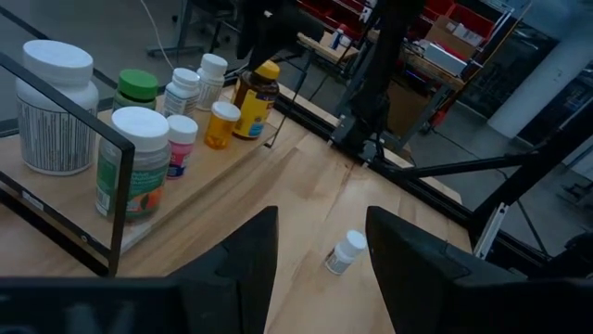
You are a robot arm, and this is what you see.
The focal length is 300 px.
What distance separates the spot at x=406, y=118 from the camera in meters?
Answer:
2.80 m
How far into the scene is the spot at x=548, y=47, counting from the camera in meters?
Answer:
4.38 m
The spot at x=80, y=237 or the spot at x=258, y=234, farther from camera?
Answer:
the spot at x=80, y=237
